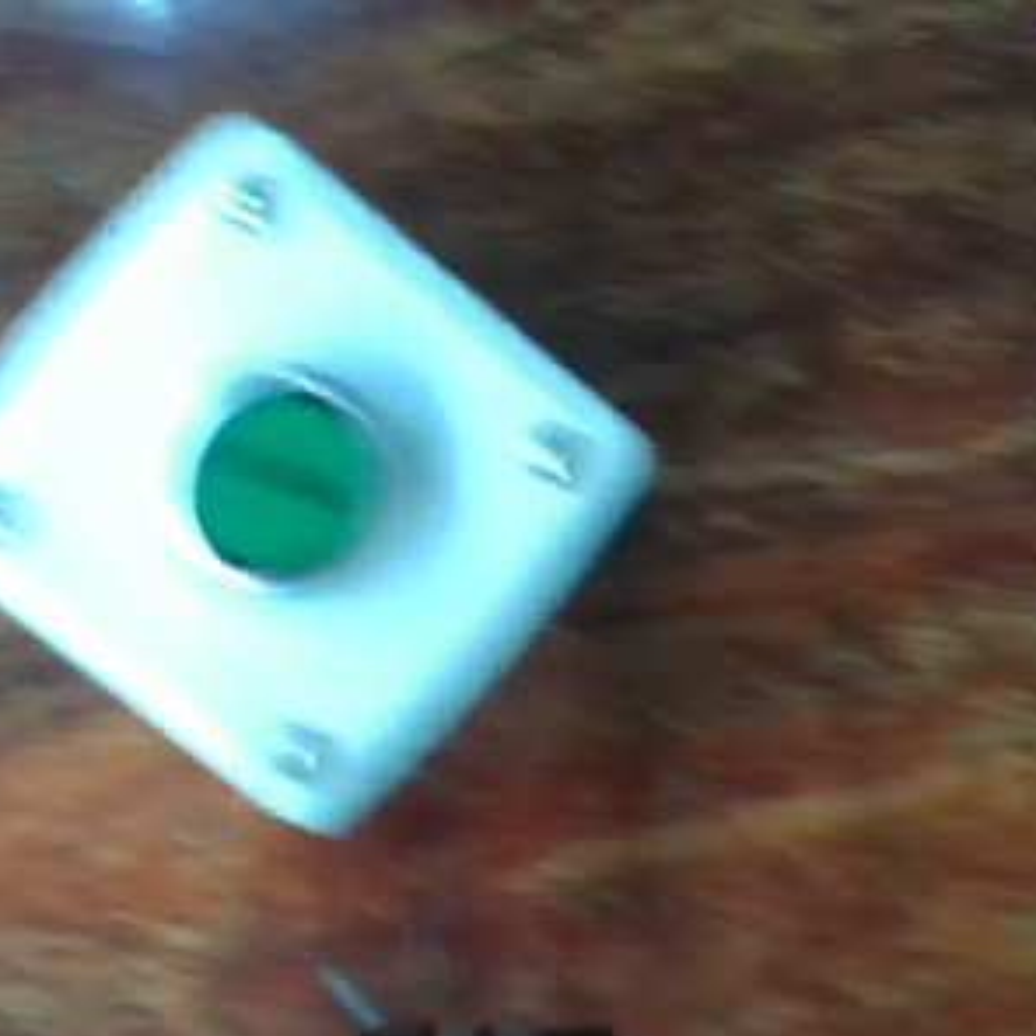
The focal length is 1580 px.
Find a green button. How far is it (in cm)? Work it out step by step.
Position in the image: (285, 470)
Opposite edges: (245, 569), (328, 403)
Span in pixels = √((328 − 245)² + (569 − 403)²) = 186 px
Actual span ≈ 2.3 cm
Depth = focal length × actual span / span in pixels = 1580 × 2.3 / 186 = 19.5 cm
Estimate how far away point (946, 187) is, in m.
0.283
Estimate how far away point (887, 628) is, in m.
0.289
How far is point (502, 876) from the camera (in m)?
0.287
